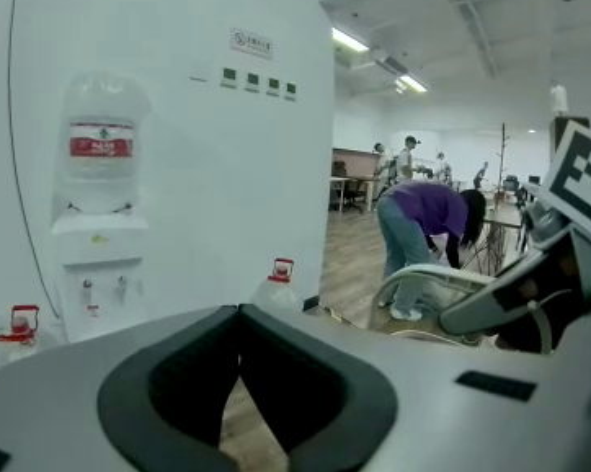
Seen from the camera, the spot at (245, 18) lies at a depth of 0.9 m.
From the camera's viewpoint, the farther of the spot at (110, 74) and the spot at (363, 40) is the spot at (363, 40).
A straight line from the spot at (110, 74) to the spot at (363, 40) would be 4.1 m long.
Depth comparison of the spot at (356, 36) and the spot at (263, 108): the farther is the spot at (356, 36).
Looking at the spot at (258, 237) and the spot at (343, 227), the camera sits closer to the spot at (258, 237).
